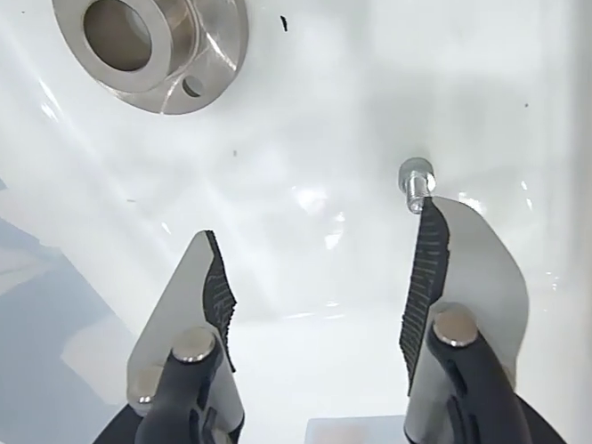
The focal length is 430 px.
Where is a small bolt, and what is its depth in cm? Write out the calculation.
Location: (413, 181)
Edge pixels: (417, 157), (417, 214)
Size in pixels = 214 − 157 = 57 px
Physical size ≈ 2.2 cm
Depth = focal length × physical size ÷ size in pixels = 430 × 2.2 ÷ 57 = 16.6 cm
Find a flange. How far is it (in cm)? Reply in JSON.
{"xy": [150, 20], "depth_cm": 10.5}
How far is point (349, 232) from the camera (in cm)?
17.6
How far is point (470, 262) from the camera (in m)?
0.10
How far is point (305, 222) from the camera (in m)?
0.17
